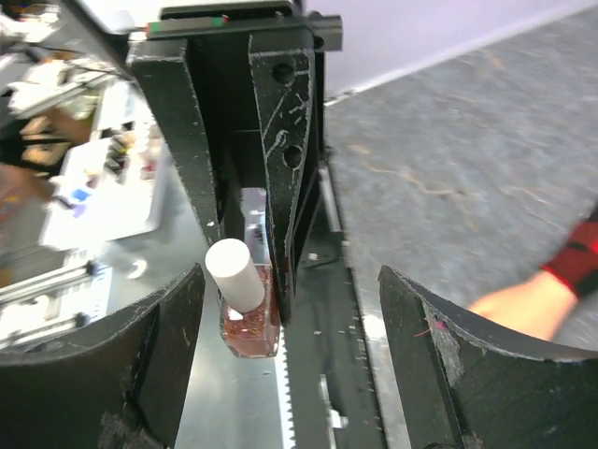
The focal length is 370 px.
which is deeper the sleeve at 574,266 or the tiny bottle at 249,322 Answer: the sleeve
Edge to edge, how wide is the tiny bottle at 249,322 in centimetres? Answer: 2.4 cm
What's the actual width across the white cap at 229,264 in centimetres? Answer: 1.5 cm
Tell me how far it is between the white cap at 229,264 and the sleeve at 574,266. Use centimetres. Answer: 44.2 cm
